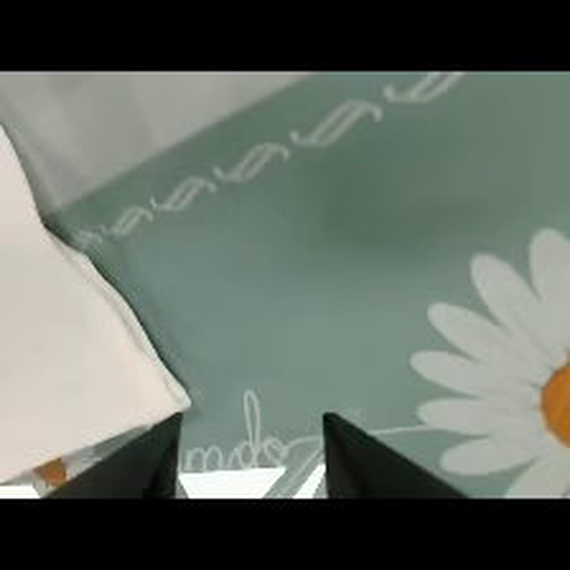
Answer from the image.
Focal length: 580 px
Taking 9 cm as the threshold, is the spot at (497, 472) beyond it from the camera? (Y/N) Y
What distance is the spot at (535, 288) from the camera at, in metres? 0.185 m
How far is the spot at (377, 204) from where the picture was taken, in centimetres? 20.0 cm
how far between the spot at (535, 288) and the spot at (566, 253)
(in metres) 0.014 m
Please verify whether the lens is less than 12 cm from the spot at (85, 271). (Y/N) N
